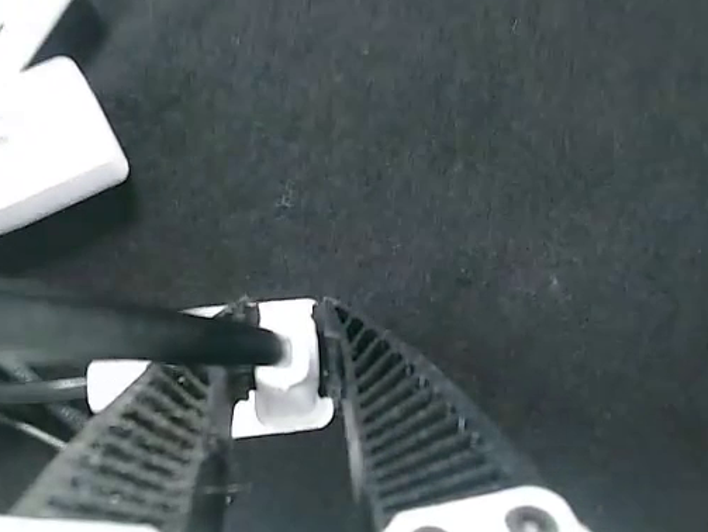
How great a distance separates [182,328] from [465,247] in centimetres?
10.6

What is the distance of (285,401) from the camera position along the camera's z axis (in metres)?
0.12

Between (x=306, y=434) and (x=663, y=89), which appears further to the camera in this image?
(x=663, y=89)

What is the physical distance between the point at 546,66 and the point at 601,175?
3.6 cm

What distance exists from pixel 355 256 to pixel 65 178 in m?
0.07

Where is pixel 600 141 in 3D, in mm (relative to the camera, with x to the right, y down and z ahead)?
(71, -36, 187)

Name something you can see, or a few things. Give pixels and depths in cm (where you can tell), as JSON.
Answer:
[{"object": "white plug", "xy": [287, 394], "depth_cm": 12.0}, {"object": "black cable", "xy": [61, 338]}, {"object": "black cloth", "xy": [566, 120], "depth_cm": 18.7}]

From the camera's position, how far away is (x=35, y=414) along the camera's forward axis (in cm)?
15.7

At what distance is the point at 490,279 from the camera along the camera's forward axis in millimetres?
175

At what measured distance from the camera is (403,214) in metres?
0.18

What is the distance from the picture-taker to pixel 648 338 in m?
0.18

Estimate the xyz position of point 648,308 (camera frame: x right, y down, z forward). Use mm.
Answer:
(80, 12, 179)

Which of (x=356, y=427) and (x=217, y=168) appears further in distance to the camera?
(x=217, y=168)

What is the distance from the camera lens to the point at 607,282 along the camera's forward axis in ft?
0.59

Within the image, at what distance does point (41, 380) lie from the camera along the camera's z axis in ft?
0.52

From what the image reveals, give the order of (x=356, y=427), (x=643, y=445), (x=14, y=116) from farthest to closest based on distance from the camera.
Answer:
(x=643, y=445), (x=14, y=116), (x=356, y=427)

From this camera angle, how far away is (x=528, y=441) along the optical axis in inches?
6.64
